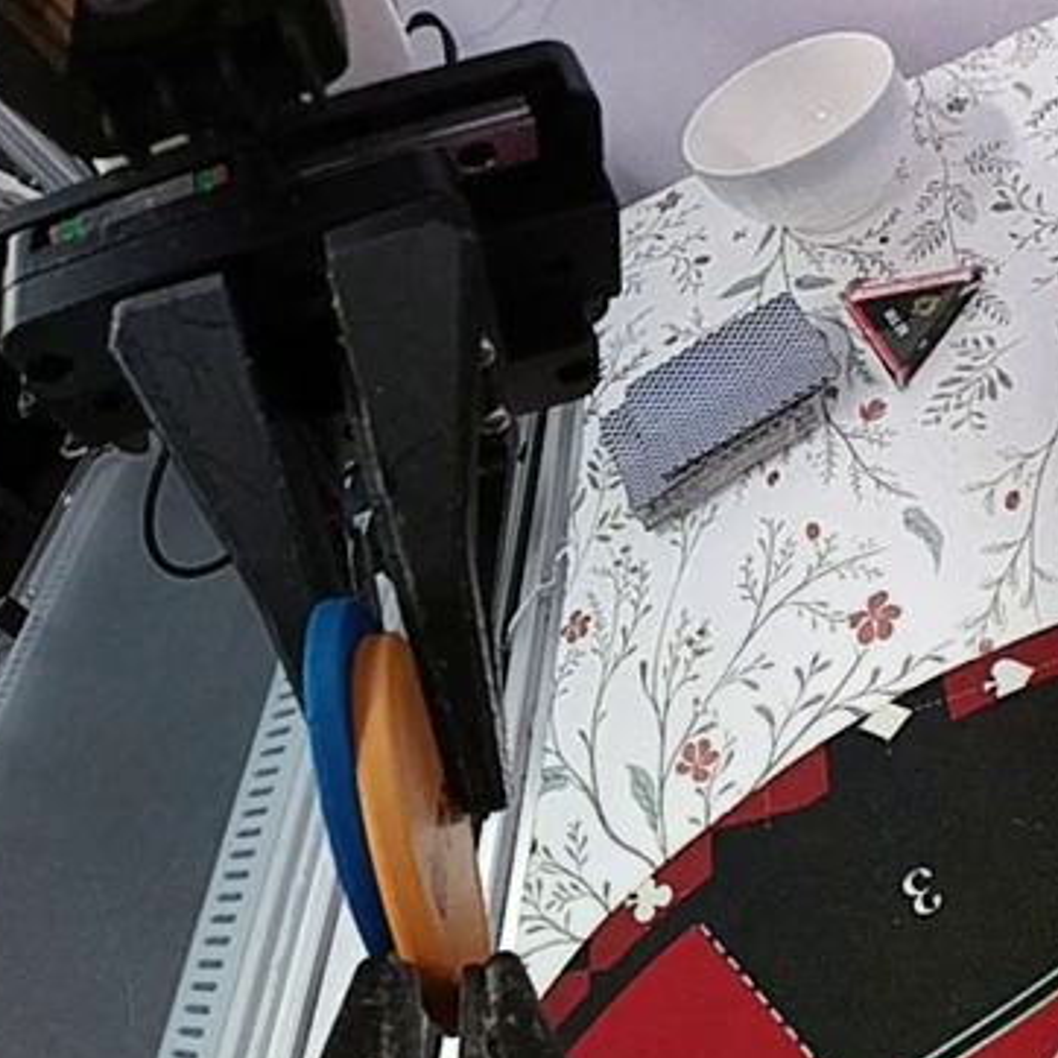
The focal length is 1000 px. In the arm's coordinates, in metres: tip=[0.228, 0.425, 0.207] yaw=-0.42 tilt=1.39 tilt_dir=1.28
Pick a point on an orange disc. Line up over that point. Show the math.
Orange disc: at (419, 840)
Where the gripper would land: (441, 993)
Offset right in the picture: about 0.005 m (as if seen from straight overhead; perspective puts the point's pixel left of the landing spot)
Offset up in the picture: about 0.012 m
Picture right, in the arm's axes = (cos(yaw), sin(yaw)) = (cos(-0.42), sin(-0.42)) = (0.913, -0.408)
Picture up, in the arm's axes = (-sin(yaw), cos(yaw)) = (0.408, 0.913)
Move = offset right * picture right + offset up * picture up = 0.005 * (0.913, -0.408) + 0.012 * (0.408, 0.913) = (0.009, 0.009) m
Target = tip + move = (0.228, 0.425) + (0.009, 0.009) = (0.237, 0.434) m
Distance to move = sqrt(0.009^2 + 0.009^2) = 0.013 m
Lined up already (within 0.02 m)? 0.013 < 0.02, so yes
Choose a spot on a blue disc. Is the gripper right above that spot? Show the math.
Blue disc: at (343, 626)
Where the gripper would land: (441, 993)
Offset right in the picture: about 0.003 m
Offset up in the picture: about 0.035 m
Picture right, in the arm's axes = (cos(yaw), sin(yaw)) = (cos(-0.42), sin(-0.42)) = (0.913, -0.408)
Picture up, in the arm's axes = (-sin(yaw), cos(yaw)) = (0.408, 0.913)
Move = offset right * picture right + offset up * picture up = 0.003 * (0.913, -0.408) + 0.035 * (0.408, 0.913) = (0.017, 0.031) m
Target = tip + move = (0.228, 0.425) + (0.017, 0.031) = (0.245, 0.456) m
Distance to move = sqrt(0.017^2 + 0.031^2) = 0.035 m
Lined up (within 0.02 m)? 0.035 >= 0.02, so no
